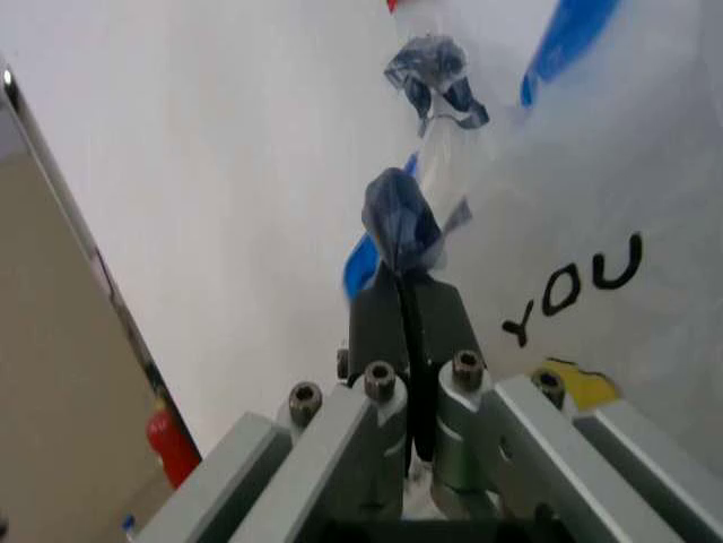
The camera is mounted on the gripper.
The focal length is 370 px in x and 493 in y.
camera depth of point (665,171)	0.305 metres.
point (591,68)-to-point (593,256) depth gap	0.049 metres.
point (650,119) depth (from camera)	0.295 metres.
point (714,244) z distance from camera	0.308 metres.
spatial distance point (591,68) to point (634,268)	0.145 metres.
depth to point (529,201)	0.352 metres.
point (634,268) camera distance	0.336 metres.
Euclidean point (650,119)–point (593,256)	0.096 metres.
